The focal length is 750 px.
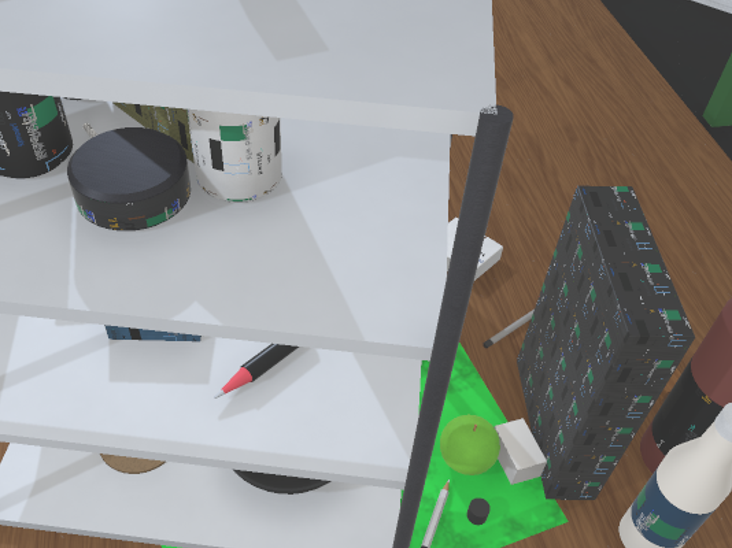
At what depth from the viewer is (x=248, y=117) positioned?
509 millimetres

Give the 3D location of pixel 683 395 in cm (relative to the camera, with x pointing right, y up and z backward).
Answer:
(32.1, -12.3, -77.0)

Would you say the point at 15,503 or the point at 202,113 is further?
the point at 15,503

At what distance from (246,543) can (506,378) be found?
0.371 metres

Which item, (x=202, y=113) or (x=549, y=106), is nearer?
(x=202, y=113)

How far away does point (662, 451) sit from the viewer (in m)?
0.821

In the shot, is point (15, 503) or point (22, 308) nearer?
point (22, 308)

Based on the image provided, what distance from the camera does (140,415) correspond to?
2.097 ft

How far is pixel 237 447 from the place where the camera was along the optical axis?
62.4cm

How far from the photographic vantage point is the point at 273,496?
0.787 metres

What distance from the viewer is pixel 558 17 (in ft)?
5.108

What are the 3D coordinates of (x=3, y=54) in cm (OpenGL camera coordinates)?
(-17.8, 10.8, -36.5)

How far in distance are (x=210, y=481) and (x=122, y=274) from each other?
0.360 meters

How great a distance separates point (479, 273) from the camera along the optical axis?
103.3cm

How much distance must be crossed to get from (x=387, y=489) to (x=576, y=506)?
206 mm

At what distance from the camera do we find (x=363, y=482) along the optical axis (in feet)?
2.033

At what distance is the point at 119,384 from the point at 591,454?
1.500 feet

